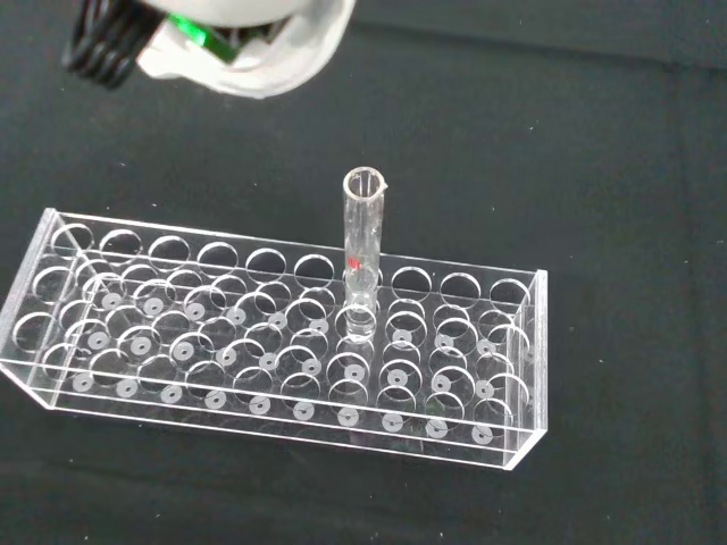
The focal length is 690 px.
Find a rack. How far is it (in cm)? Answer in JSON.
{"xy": [284, 413], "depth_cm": 37.3}
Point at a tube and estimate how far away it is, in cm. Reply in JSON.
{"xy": [364, 243], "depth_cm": 29.1}
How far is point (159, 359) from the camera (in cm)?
38.5
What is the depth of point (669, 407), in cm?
38.7
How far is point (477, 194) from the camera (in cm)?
45.2
